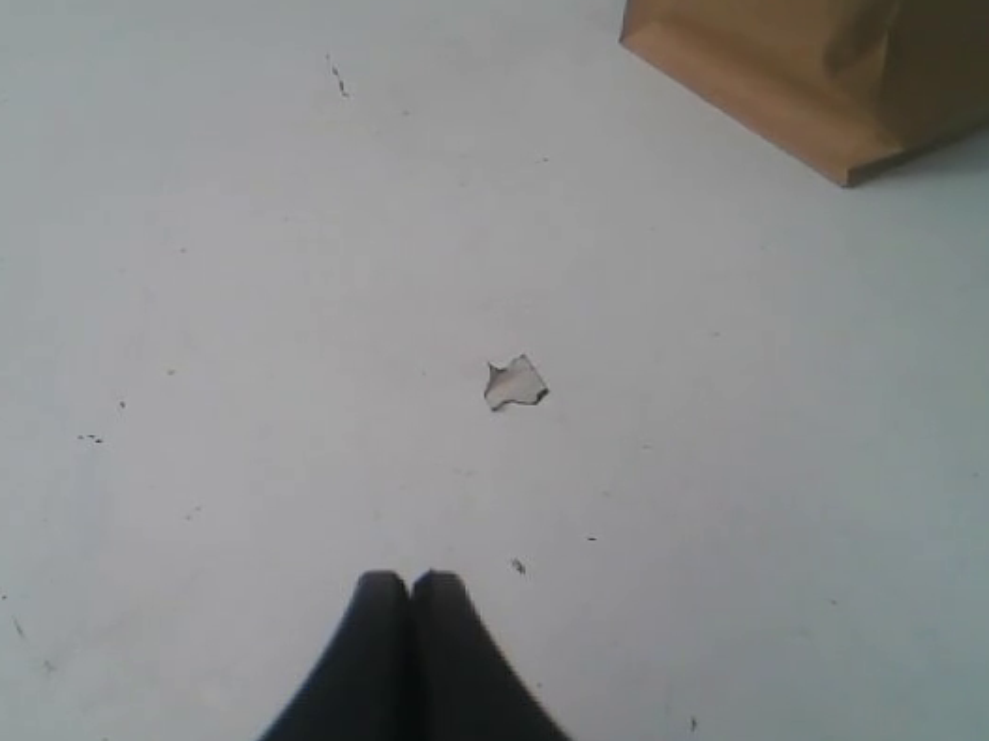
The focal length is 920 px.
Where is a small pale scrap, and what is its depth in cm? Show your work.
Pixel: (515, 383)
Endpoints: (485, 392), (539, 376)
Size in pixels = sqrt((539 - 485)**2 + (392 - 376)**2) = 56 px
Physical size ~ 1.9 cm
Depth = focal length * physical size / size in pixels = 920 * 1.9 / 56 = 31.2 cm
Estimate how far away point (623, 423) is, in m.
0.29
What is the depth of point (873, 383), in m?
0.29
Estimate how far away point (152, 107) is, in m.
0.44
